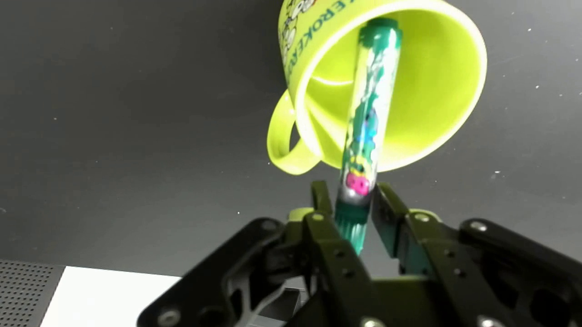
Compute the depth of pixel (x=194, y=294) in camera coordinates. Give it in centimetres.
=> 8.7 cm.
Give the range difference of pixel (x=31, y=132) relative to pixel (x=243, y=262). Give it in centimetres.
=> 14.5 cm.
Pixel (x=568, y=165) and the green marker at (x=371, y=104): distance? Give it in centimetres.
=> 31.8 cm.
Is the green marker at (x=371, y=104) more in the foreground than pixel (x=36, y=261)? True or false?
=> True.
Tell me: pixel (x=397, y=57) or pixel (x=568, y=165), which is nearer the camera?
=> Pixel (x=397, y=57).
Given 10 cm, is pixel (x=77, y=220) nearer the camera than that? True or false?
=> False.
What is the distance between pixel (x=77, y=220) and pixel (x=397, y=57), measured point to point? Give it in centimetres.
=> 31.2 cm.
